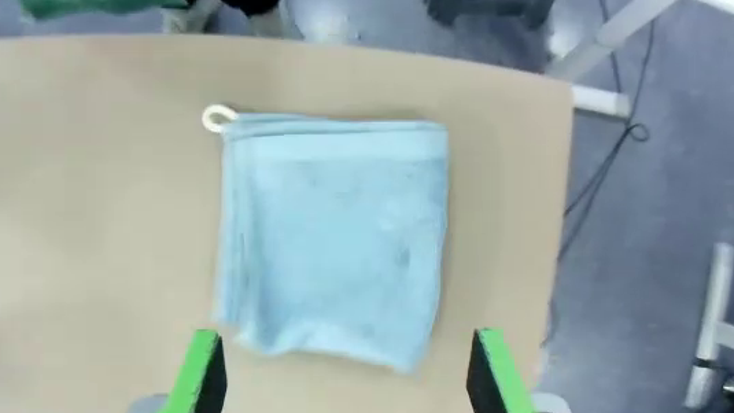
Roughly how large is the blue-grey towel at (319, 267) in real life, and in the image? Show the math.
Real span ≈ 17.4 cm
Endpoints: (314, 352), (329, 120)
Span in the image = √((329 − 314)² + (352 − 120)²) = 232 px
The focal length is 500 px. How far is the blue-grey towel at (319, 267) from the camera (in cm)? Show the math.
Depth = focal length × real span ÷ span in the image = 500 × 17.4 ÷ 232 = 37.5 cm
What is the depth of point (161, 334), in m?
0.411
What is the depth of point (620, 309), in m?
1.201
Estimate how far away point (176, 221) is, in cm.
40.7
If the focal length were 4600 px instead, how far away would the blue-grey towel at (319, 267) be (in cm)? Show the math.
Depth = focal length × real span ÷ span in the image = 4600 × 17.4 ÷ 232 = 345.0 cm
